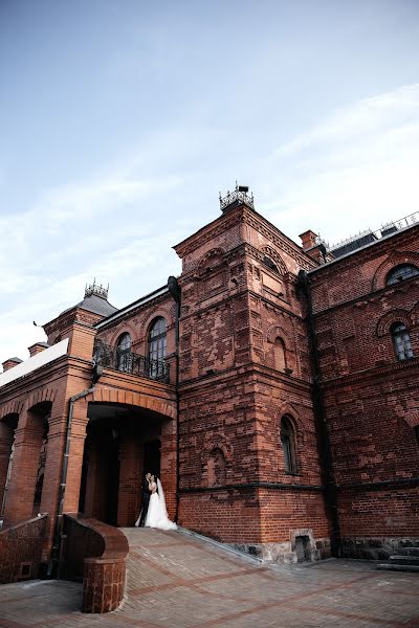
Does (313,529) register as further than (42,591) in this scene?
Yes

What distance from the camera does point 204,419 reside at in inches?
536

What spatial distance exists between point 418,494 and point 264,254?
343 inches

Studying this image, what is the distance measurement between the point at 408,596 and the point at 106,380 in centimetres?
878

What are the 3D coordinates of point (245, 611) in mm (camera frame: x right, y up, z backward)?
(558, -4605, -6715)

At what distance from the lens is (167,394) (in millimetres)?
14461

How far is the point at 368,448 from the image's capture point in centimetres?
1309

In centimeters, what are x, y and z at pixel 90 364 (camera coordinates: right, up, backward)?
(-337, -144, -1233)

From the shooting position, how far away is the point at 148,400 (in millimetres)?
13766

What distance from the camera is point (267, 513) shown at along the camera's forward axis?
11.3m

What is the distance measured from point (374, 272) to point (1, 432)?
13.7m

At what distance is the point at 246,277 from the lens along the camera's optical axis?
45.9 ft

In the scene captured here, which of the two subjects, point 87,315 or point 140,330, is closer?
point 140,330

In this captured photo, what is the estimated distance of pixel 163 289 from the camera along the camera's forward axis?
17656 millimetres

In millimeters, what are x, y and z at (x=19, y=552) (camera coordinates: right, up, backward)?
(-4297, -5386, -9820)

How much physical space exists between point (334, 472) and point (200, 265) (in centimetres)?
837

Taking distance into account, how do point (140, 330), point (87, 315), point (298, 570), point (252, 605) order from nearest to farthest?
point (252, 605) < point (298, 570) < point (140, 330) < point (87, 315)

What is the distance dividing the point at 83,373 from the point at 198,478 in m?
4.70

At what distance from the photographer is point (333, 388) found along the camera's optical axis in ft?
47.5

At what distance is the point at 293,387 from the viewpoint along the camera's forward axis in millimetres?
14078

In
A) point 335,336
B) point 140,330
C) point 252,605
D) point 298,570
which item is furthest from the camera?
point 140,330

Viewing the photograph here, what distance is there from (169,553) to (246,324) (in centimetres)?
649

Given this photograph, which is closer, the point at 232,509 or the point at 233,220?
the point at 232,509
